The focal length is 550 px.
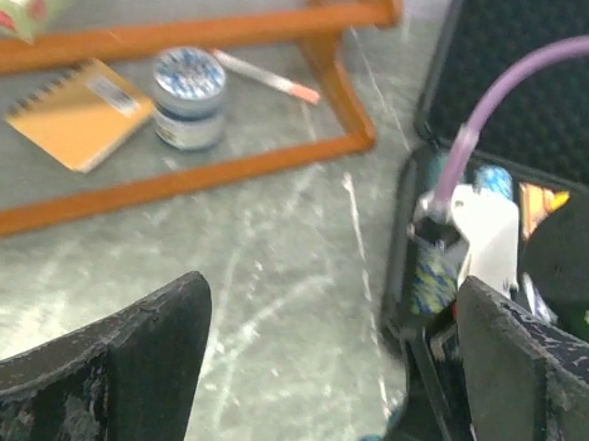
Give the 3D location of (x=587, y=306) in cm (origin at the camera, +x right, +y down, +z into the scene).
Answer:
(10.3, 3.1, 18.1)

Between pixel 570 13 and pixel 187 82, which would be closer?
pixel 187 82

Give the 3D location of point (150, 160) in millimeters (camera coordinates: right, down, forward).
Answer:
(-133, -56, 529)

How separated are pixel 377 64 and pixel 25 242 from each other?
0.44m

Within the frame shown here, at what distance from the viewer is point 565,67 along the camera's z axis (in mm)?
553

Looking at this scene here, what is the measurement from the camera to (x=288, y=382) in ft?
1.49

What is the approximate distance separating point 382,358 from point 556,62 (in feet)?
1.19

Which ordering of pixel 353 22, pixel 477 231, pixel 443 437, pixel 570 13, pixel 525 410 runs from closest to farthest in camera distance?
pixel 525 410
pixel 477 231
pixel 443 437
pixel 353 22
pixel 570 13

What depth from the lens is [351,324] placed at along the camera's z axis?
490 millimetres

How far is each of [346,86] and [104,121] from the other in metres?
0.25

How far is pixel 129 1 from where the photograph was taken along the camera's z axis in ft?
1.40

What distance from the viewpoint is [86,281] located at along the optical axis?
467mm

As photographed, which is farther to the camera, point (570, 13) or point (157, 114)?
point (570, 13)

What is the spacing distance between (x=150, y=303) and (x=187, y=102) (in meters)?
0.38

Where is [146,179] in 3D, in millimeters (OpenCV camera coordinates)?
(-131, -37, 507)

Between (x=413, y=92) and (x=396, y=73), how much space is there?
34 mm

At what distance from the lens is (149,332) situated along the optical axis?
10.9cm

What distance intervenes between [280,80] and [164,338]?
1.626 ft

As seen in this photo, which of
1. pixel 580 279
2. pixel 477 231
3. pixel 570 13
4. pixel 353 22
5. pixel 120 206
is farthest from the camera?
pixel 570 13

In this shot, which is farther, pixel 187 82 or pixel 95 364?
pixel 187 82

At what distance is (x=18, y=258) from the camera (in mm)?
467

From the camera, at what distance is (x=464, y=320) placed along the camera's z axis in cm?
13.1

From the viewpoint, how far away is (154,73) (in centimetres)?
47.9
